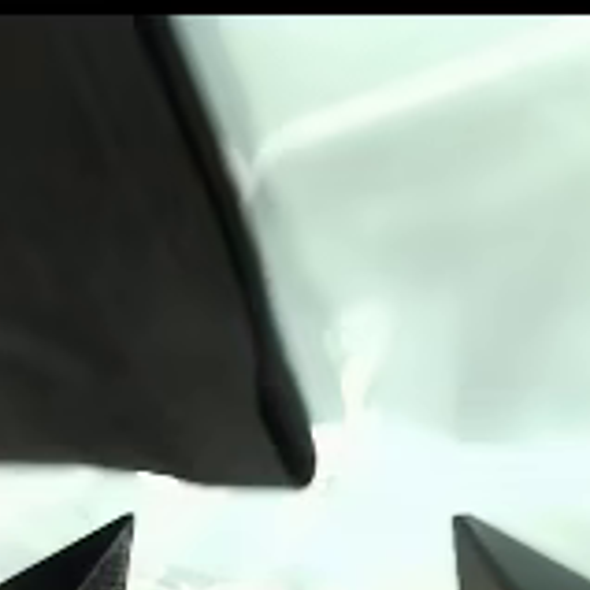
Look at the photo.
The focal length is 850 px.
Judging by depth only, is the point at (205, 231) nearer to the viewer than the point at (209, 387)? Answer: Yes
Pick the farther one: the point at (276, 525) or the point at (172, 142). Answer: The point at (276, 525)
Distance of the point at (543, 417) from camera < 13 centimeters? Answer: No
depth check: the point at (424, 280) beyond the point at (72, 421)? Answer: No
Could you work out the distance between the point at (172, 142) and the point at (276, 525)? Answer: 11.4 centimeters
